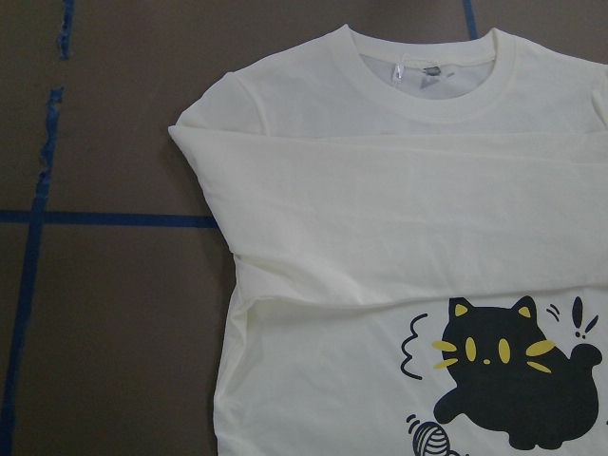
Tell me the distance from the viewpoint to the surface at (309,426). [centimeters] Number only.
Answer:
32.3
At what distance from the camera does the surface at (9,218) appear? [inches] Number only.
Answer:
12.9
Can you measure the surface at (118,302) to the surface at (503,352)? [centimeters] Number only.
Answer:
30.6
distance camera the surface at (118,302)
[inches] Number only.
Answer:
12.8
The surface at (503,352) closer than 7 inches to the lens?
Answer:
No
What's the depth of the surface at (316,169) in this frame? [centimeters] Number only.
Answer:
38.6
